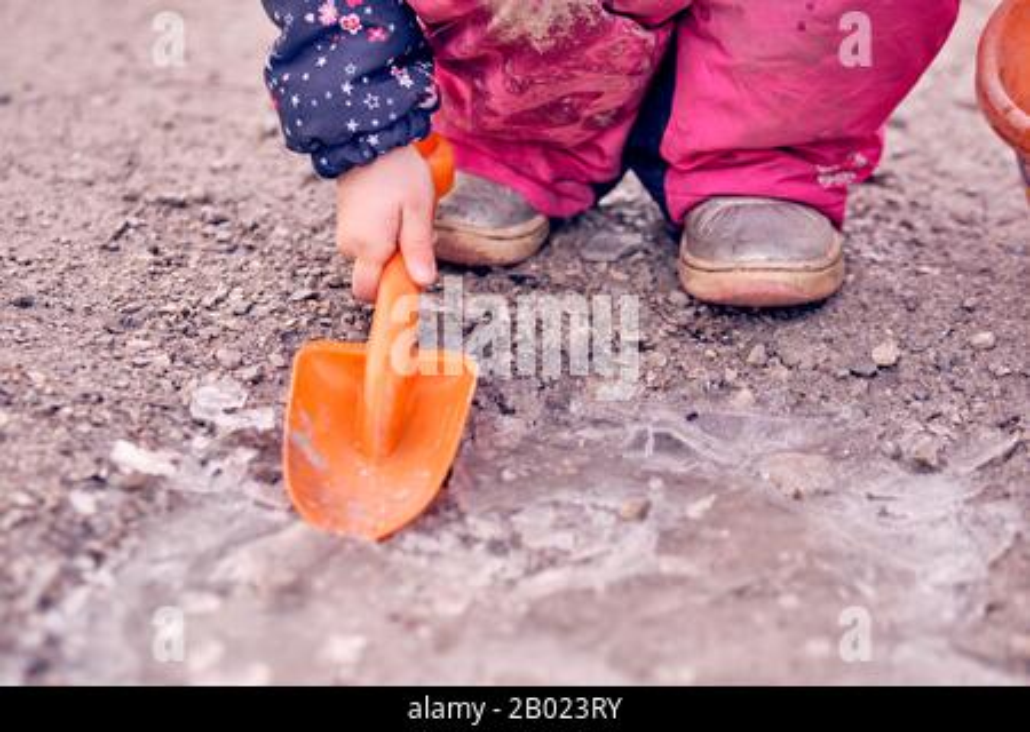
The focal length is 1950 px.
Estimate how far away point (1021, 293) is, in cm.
104.5
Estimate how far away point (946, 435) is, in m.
0.947
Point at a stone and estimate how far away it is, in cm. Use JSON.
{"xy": [143, 460], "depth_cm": 89.1}
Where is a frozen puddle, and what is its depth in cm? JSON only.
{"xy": [580, 570], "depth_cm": 85.2}
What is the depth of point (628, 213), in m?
1.126
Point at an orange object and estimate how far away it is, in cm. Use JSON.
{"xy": [376, 412], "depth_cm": 89.3}
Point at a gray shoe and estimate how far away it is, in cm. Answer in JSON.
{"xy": [761, 252], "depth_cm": 101.0}
